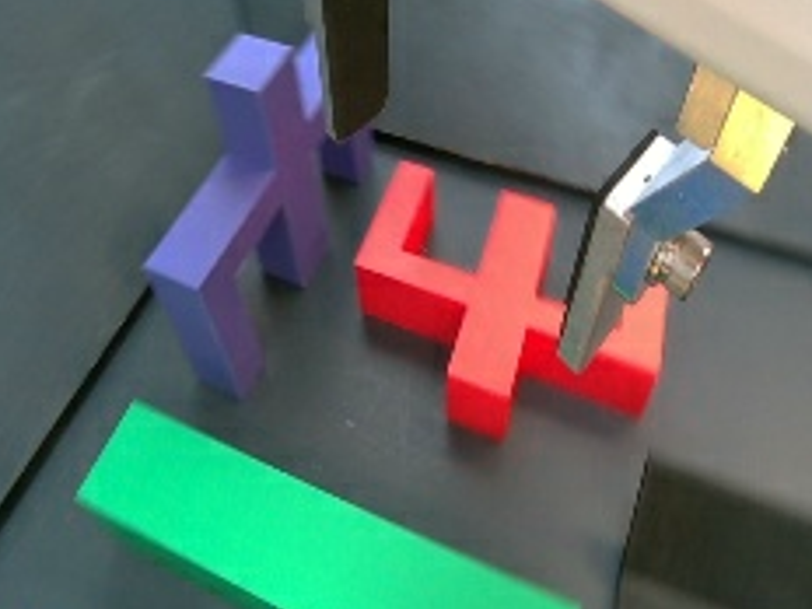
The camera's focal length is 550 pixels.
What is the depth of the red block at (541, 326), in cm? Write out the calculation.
Real span ≈ 15.4 cm
Endpoints: (355, 264), (660, 366)
Span in the image = √((660 − 355)² + (366 − 264)²) = 322 px
Depth = focal length × real span / span in the image = 550 × 15.4 / 322 = 26.3 cm
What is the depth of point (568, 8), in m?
0.33
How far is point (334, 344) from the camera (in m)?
0.30
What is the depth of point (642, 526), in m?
0.23
